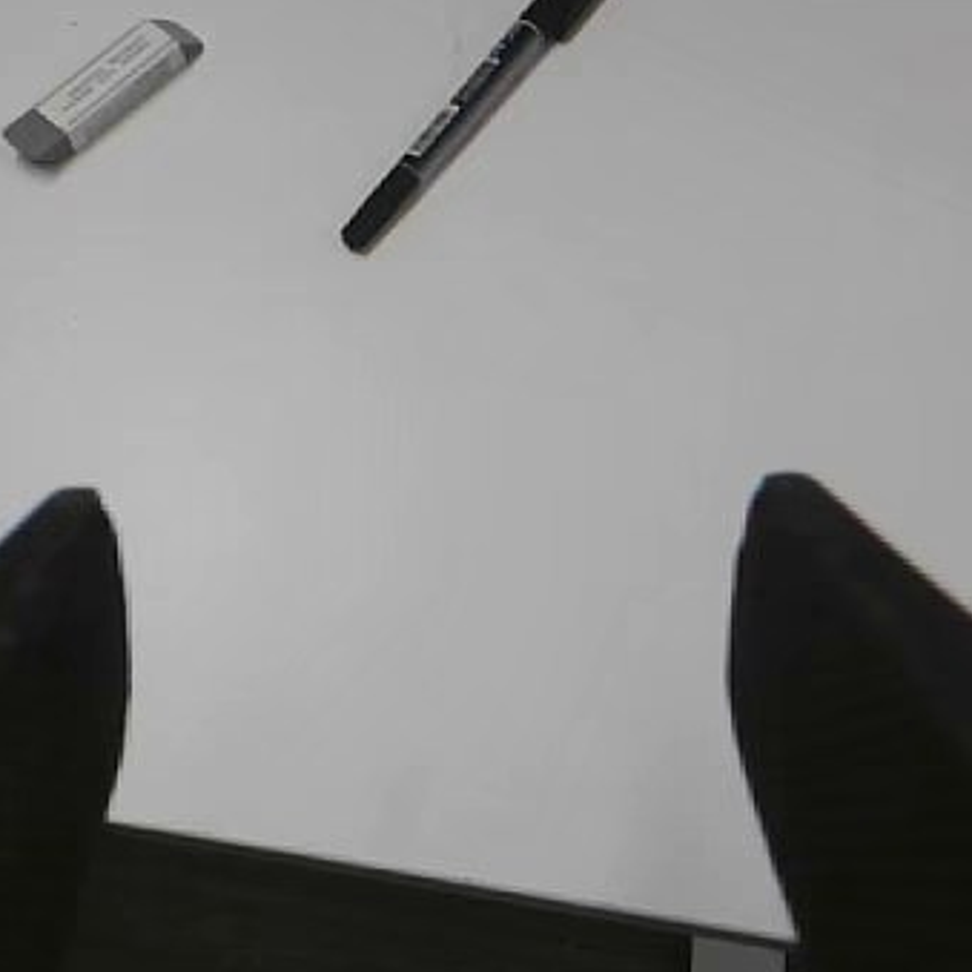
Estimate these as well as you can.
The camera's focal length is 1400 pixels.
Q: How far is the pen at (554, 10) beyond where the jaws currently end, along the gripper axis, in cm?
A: 32.0 centimeters
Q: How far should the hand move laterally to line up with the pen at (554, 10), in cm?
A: right by 4.1 centimeters
